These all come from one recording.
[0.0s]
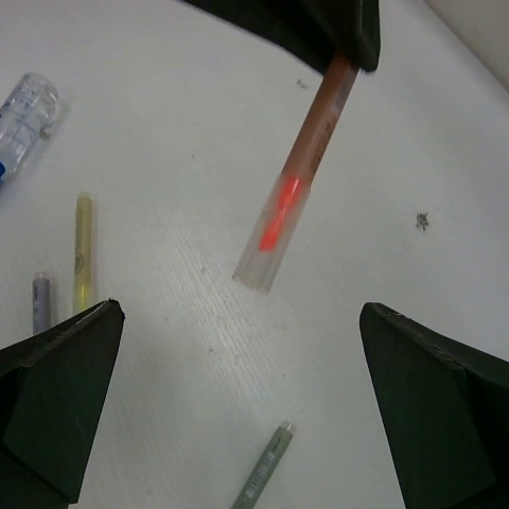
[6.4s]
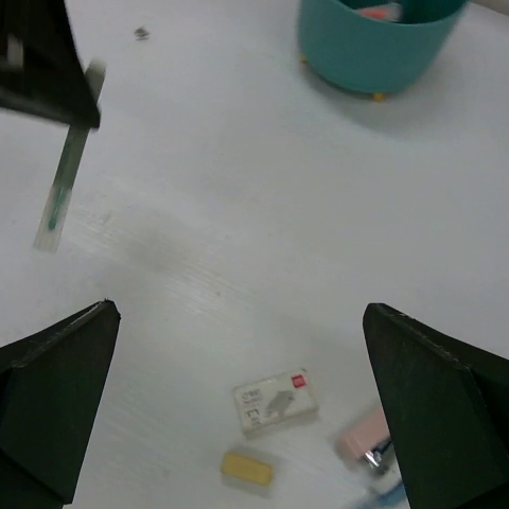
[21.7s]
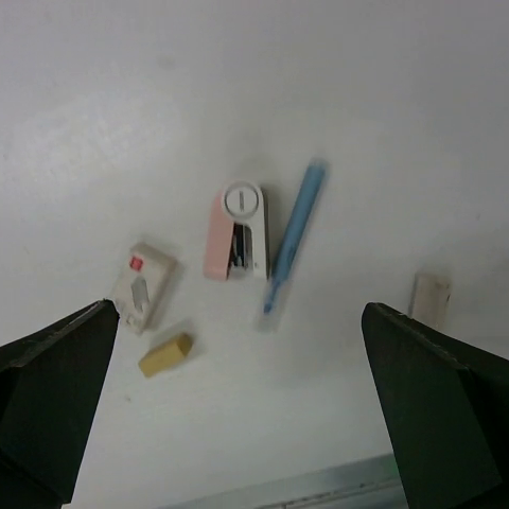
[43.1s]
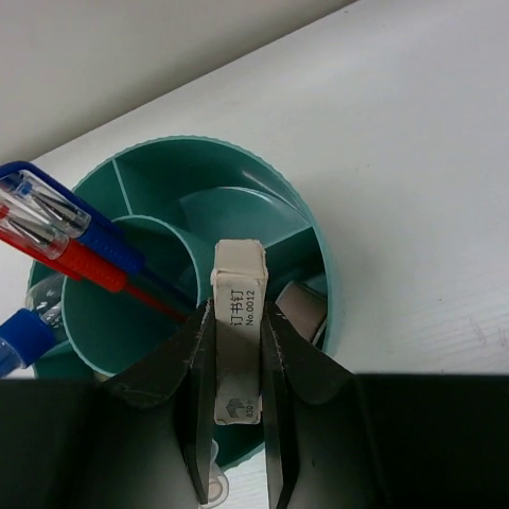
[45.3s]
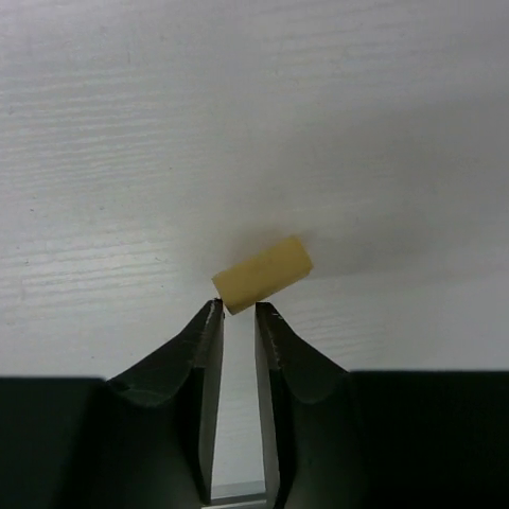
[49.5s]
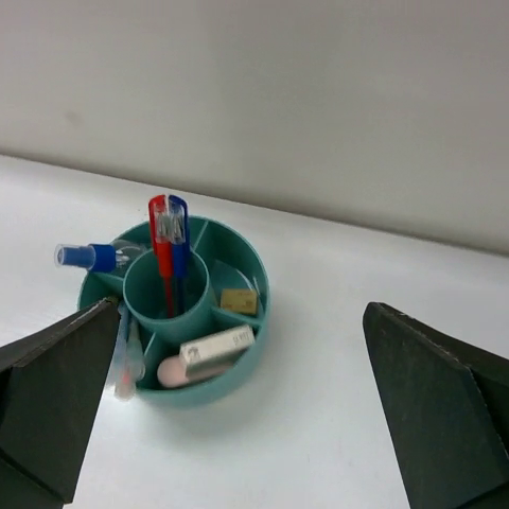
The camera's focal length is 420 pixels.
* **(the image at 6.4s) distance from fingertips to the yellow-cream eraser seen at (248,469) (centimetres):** 16.6
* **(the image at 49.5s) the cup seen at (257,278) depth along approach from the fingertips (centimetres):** 13.4
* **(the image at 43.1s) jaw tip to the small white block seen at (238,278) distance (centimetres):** 3.3
